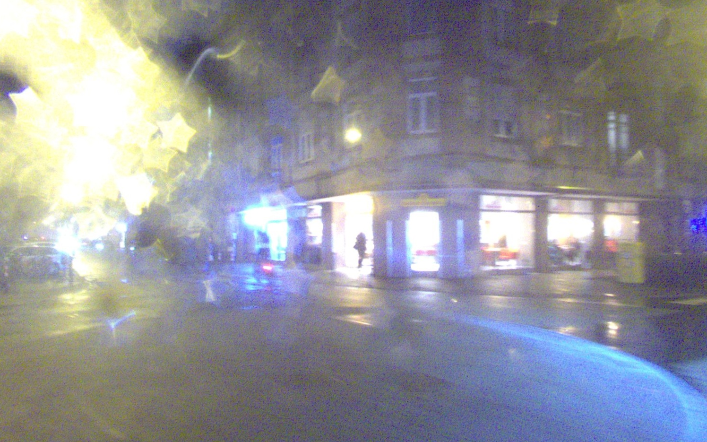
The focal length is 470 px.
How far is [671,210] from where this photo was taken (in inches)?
957

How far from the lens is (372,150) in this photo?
18.2 m

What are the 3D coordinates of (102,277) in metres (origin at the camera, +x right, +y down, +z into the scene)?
(-12.77, 2.80, 23.10)

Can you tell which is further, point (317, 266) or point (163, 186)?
point (163, 186)

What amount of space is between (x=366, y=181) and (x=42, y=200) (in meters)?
73.2

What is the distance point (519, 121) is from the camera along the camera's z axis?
61.9ft

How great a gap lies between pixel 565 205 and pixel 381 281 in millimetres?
8841

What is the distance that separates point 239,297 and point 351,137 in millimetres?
10378

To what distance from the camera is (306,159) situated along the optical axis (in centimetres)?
2347

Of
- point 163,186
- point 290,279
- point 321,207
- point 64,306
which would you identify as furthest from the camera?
point 163,186

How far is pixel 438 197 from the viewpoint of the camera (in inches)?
665

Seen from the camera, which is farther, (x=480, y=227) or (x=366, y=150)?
(x=366, y=150)

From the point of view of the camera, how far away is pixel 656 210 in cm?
2359

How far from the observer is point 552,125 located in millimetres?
19625

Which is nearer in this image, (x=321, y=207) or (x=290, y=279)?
(x=290, y=279)

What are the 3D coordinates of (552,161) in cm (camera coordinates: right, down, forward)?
(783, -229, 1934)

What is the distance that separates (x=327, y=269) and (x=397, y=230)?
502cm

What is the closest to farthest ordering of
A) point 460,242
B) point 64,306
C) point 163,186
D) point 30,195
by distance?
point 64,306 → point 460,242 → point 163,186 → point 30,195

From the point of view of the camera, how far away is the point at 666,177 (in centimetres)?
2504

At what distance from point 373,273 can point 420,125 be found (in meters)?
5.69

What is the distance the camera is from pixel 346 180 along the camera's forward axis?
786 inches

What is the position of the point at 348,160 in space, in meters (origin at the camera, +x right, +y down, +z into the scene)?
(-0.25, -2.47, 19.86)

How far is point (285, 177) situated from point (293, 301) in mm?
14111
